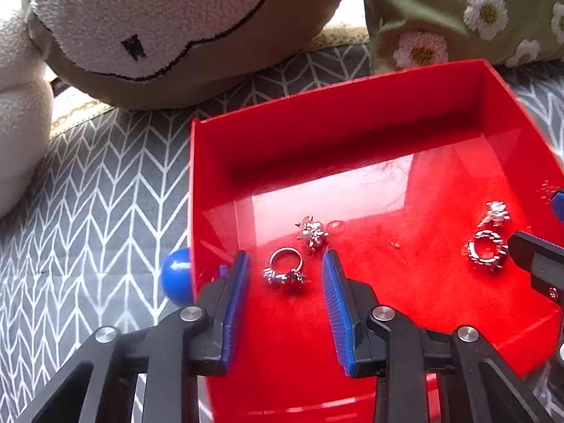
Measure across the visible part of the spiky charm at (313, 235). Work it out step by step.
Real span ≈ 2.0 cm
Endpoints: (301, 221), (322, 244)
Apparent span = sqrt((322 - 301)^2 + (244 - 221)^2) = 31 px
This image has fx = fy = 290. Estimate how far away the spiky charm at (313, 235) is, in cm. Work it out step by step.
Depth = focal length * real span / apparent span = 290 * 2.0 / 31 = 18.7 cm
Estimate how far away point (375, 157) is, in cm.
19.2
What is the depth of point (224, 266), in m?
0.144
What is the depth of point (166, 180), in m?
0.227
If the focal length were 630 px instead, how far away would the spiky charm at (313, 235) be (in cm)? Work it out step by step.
Depth = focal length * real span / apparent span = 630 * 2.0 / 31 = 40.6 cm
